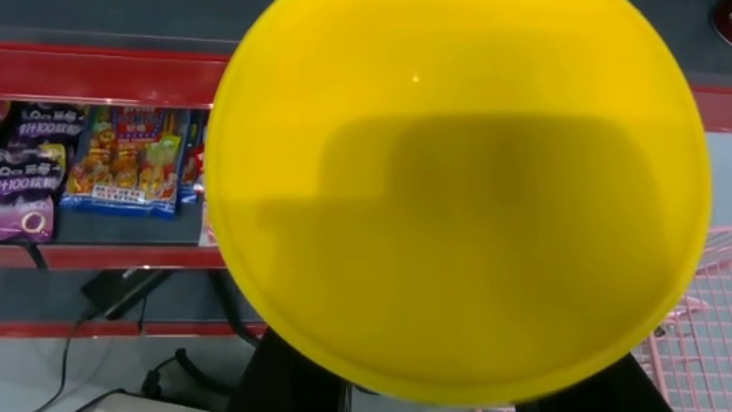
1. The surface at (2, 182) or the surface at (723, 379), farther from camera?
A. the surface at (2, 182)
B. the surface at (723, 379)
B
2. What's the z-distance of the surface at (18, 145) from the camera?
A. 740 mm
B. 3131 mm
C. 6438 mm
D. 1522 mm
A
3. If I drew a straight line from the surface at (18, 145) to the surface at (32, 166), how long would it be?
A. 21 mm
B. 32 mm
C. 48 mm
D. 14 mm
C
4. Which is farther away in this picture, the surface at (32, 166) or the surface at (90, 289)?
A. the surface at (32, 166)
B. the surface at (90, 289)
B
